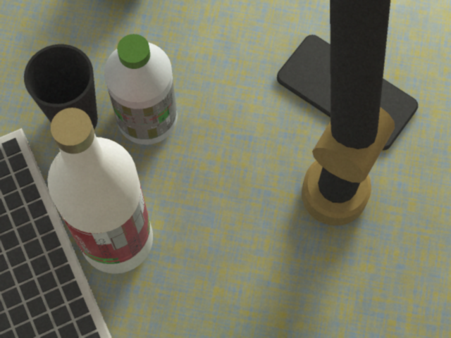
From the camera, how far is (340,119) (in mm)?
755

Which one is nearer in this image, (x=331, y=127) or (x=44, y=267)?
(x=331, y=127)

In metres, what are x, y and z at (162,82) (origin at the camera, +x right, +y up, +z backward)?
(-0.061, 0.084, -0.890)

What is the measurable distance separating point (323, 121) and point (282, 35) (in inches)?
4.48

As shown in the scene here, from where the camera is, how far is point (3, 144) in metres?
0.976

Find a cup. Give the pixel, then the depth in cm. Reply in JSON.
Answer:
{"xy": [61, 81], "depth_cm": 96.7}

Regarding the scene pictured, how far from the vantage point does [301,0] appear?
3.463 feet

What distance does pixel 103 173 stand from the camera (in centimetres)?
73.9

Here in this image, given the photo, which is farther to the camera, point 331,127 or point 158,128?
point 158,128

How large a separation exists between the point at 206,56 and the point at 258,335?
31.6 centimetres

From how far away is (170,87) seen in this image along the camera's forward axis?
91.3 centimetres

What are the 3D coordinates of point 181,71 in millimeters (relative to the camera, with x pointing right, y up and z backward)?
(-49, 109, -1025)

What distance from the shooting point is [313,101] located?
100.3 cm

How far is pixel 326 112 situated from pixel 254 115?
0.078 m

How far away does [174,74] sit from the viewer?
102.3 cm

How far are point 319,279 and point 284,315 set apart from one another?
0.170ft

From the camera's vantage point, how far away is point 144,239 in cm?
90.0

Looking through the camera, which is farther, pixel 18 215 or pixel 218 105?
pixel 218 105
